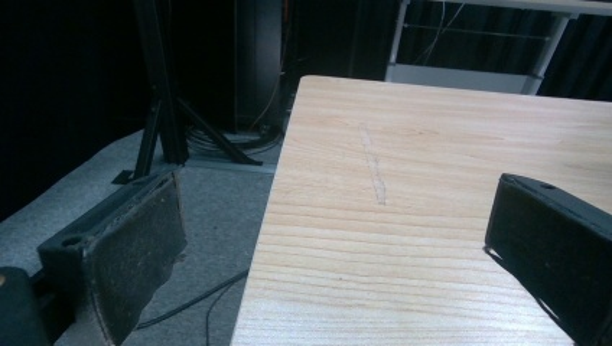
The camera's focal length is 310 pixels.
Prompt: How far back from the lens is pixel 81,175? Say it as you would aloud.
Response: one thousand three hundred five millimetres

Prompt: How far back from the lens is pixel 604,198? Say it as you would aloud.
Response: two hundred fifty millimetres

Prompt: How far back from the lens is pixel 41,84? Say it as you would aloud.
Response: one thousand one hundred ten millimetres

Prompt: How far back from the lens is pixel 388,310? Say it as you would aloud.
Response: one hundred fifty-one millimetres

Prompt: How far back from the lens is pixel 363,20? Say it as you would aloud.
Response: one thousand six hundred seventy-five millimetres

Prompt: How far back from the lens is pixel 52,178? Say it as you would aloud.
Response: one thousand two hundred five millimetres

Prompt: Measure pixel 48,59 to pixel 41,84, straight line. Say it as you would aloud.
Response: ninety-five millimetres

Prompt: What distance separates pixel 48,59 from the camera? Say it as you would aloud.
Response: one thousand one hundred twenty-three millimetres

